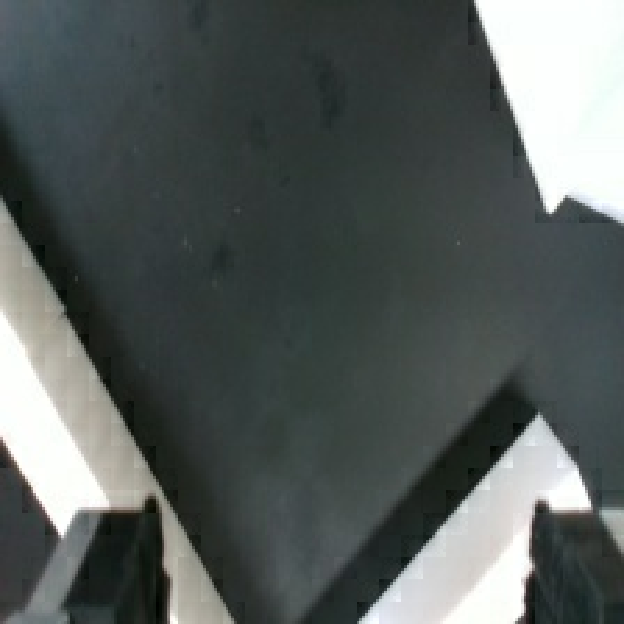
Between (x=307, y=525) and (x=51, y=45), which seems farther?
(x=307, y=525)

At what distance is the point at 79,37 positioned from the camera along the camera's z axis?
6.75 inches

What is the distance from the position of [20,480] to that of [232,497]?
0.311 ft

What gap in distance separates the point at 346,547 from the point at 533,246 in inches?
4.58

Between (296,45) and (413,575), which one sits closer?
(296,45)

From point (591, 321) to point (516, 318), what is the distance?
36 mm

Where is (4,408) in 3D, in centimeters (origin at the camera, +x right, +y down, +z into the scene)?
(-11.4, 2.1, 16.1)

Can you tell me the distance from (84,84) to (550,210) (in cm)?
19.6

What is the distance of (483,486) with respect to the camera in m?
0.210

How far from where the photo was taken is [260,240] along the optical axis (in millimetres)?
189

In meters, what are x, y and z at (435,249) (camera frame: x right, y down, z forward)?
(0.053, -0.014, 0.194)

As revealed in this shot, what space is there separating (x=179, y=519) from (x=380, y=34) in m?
0.151

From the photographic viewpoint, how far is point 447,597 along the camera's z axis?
19.2 cm

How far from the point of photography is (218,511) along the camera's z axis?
8.18 inches

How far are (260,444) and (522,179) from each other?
5.25 inches

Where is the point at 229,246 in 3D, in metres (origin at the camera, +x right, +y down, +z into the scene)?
(-0.037, -0.015, 0.188)

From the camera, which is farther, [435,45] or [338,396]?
[338,396]

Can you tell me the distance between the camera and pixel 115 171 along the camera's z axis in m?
0.181

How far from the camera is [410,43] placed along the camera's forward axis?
179 mm

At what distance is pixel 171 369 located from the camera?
19.6cm

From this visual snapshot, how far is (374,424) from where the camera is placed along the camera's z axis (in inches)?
8.08
